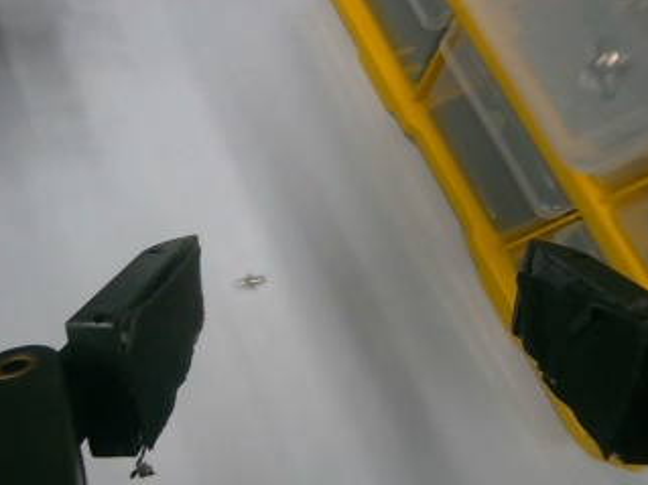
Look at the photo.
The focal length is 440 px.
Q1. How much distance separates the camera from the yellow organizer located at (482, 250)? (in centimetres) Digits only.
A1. 29.4

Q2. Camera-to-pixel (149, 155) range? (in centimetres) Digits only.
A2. 31.3

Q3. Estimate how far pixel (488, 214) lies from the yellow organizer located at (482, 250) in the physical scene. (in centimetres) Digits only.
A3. 2.4

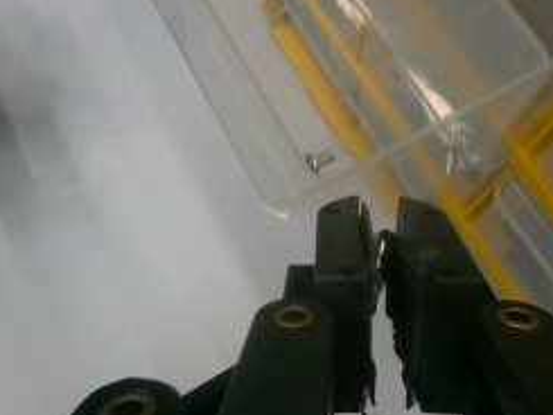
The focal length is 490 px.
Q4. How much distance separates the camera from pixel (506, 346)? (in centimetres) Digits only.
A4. 6.2

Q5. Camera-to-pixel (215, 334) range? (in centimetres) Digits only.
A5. 39.5

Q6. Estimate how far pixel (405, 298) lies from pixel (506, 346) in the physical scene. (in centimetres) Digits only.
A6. 2.4

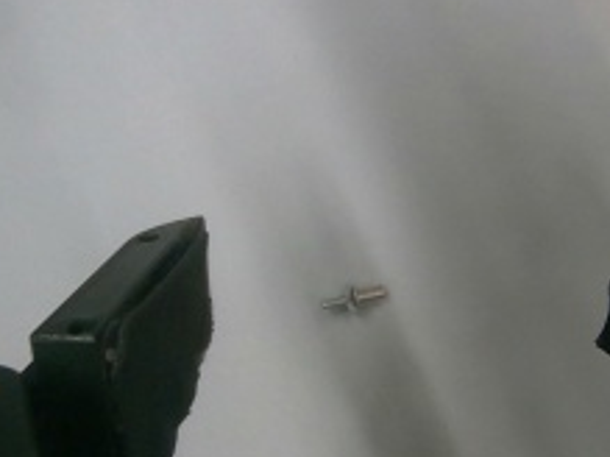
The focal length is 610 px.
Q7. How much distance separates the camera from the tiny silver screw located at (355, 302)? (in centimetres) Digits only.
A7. 17.7

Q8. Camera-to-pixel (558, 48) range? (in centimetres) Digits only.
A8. 19.2

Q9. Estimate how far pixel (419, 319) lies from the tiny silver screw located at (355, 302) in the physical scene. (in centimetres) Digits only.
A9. 2.0

